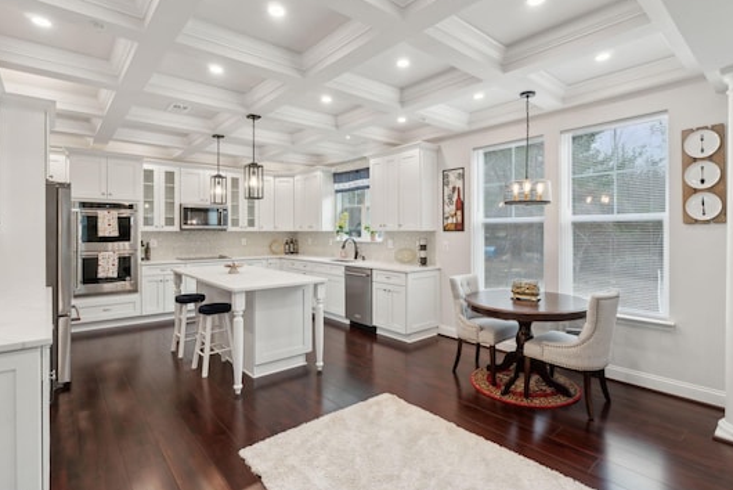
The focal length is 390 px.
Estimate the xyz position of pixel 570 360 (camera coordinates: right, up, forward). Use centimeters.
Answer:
(152, -85, 295)

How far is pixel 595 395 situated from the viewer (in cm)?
337

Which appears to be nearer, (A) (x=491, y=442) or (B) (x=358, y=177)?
(A) (x=491, y=442)

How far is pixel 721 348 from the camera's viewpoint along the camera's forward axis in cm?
311

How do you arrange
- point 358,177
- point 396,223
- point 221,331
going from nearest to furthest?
1. point 221,331
2. point 396,223
3. point 358,177

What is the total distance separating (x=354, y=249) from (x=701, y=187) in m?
4.61

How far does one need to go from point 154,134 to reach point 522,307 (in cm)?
532

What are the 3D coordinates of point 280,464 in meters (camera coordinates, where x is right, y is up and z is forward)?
(-0.50, -1.27, 2.35)

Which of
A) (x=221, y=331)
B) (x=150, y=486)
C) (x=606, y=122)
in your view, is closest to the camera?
(x=150, y=486)

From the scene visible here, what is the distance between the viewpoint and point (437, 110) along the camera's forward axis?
4401mm

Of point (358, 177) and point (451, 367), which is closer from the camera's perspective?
point (451, 367)

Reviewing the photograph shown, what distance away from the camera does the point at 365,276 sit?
540cm

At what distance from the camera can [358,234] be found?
6.66 m

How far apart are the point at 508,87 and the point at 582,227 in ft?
5.30

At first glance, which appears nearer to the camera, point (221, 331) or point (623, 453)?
point (623, 453)

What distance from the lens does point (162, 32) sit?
2.47m

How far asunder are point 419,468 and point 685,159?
3.19 m

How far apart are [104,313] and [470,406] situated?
498 centimetres

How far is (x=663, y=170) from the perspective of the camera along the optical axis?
134 inches

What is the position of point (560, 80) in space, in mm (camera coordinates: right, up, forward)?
(1867, 1577, 3699)

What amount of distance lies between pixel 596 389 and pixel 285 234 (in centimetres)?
605

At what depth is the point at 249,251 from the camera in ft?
24.9

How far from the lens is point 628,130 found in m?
3.62
